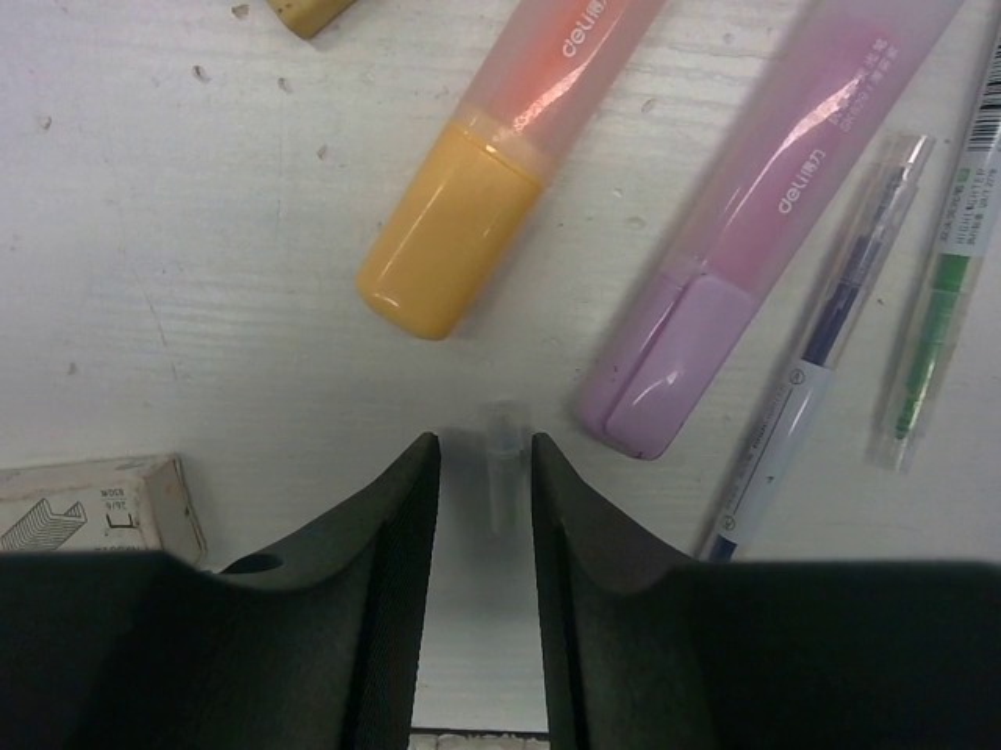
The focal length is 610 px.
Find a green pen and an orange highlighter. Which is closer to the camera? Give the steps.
Green pen: at (940, 313), depth ≈ 14.4 cm
Orange highlighter: at (470, 203), depth ≈ 12.1 cm
Comparison: 12.1 < 14.4
Closer to the camera: orange highlighter
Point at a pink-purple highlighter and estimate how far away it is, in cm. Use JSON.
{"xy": [751, 233], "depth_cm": 12.6}
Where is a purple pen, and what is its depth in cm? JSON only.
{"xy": [828, 346], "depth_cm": 14.1}
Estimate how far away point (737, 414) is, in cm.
15.1
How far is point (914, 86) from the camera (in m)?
0.130
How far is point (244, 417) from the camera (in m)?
0.151
